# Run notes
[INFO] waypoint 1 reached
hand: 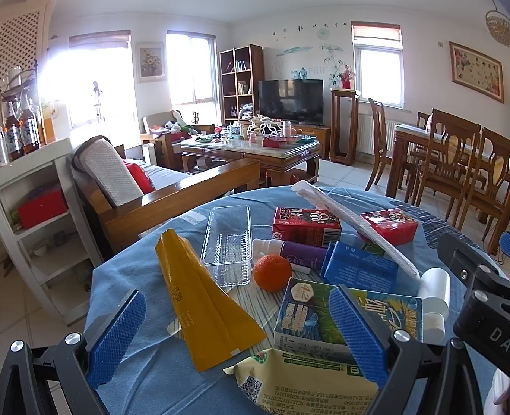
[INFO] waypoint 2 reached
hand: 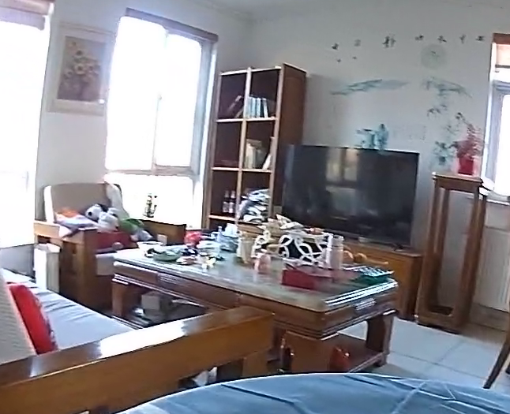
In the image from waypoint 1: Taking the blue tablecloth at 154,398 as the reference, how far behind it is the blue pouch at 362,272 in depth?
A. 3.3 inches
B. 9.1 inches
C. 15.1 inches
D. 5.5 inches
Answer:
A. 3.3 inches
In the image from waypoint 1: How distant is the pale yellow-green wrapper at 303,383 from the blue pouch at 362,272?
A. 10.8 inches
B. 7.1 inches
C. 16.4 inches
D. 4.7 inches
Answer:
D. 4.7 inches
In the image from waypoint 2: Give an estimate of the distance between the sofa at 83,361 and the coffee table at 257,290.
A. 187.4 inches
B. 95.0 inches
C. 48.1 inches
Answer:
C. 48.1 inches
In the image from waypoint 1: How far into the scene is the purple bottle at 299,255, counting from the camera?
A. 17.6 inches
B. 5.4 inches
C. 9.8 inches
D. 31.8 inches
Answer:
C. 9.8 inches
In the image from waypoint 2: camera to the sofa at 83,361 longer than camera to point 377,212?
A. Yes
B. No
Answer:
B. No
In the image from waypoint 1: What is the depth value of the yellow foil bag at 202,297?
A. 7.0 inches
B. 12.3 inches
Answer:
A. 7.0 inches
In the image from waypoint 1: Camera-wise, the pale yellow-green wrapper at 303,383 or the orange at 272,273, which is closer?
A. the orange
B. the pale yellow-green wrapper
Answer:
B. the pale yellow-green wrapper
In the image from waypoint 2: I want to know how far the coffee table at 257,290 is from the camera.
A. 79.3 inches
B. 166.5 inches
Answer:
A. 79.3 inches
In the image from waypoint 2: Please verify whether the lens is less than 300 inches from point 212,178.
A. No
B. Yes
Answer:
B. Yes
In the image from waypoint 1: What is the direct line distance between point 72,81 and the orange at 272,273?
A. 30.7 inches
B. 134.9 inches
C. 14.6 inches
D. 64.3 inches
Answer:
B. 134.9 inches
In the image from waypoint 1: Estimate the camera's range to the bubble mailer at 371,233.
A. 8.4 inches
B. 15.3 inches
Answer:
A. 8.4 inches
